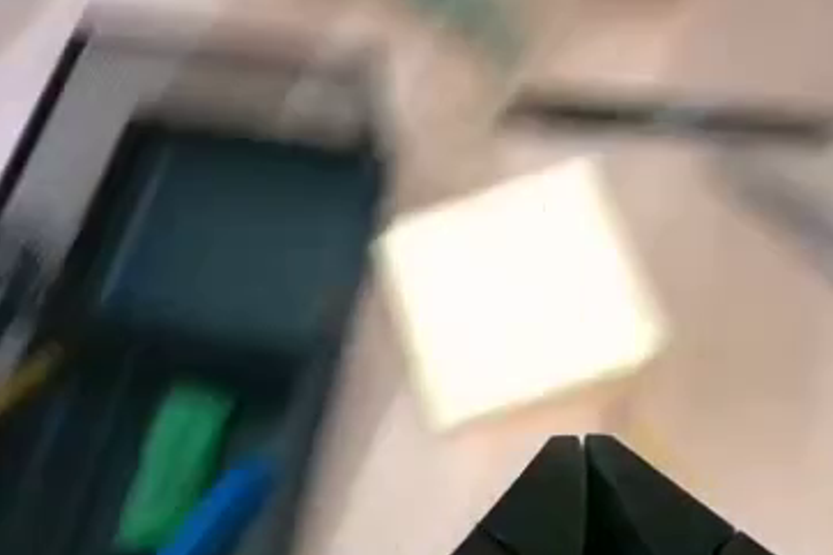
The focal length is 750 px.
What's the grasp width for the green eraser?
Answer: 0.8 in
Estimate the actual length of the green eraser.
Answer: 2.1 in
